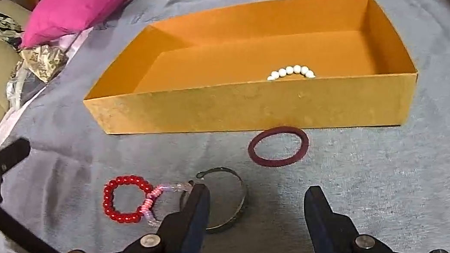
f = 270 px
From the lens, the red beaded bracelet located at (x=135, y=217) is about 0.219 meters away.
